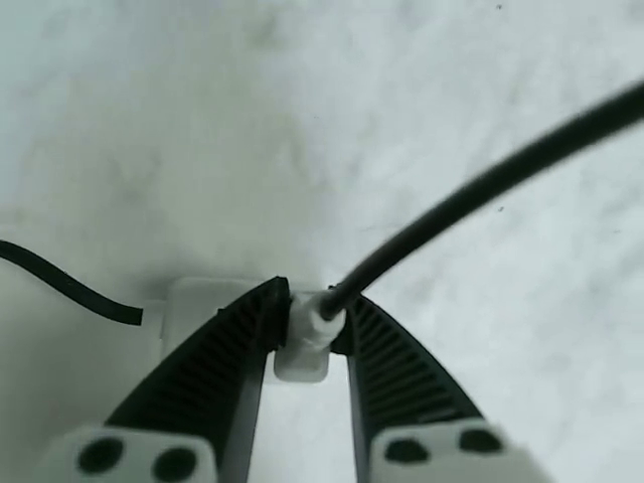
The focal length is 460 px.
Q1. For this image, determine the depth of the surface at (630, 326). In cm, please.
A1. Around 15.0 cm.

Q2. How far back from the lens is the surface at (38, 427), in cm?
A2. Around 16.3 cm.

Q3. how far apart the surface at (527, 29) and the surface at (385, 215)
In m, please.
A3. Around 0.068 m.

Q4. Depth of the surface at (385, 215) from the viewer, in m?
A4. Around 0.148 m.

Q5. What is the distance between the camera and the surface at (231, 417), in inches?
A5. Around 3.4 in.

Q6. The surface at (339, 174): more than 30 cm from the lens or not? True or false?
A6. False.

